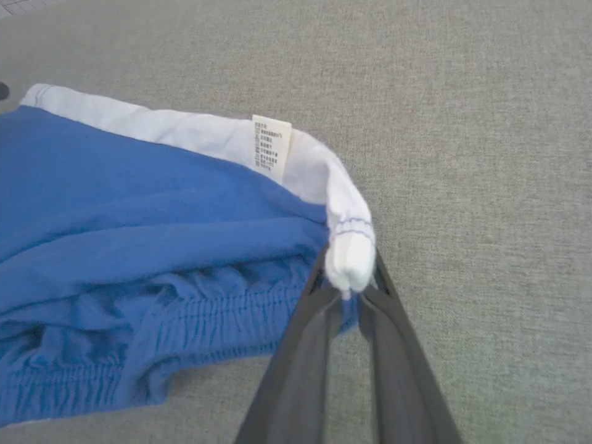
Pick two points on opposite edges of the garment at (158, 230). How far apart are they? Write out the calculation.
Real span ≈ 15.6 cm
Endpoints: (158, 111), (158, 402)
Span in the image = 402 - 111 = 291 px
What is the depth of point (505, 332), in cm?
11.8
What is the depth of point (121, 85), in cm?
21.0
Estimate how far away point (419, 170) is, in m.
0.145
